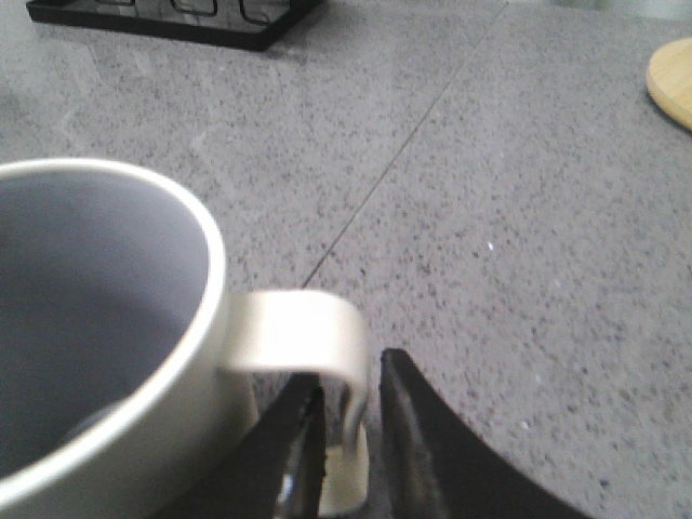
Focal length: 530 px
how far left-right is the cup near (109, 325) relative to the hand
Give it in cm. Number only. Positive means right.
-6.7
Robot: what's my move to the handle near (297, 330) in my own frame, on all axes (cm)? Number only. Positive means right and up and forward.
(-1.1, 2.3, -1.3)
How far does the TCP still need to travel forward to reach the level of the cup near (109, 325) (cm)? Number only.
3.1
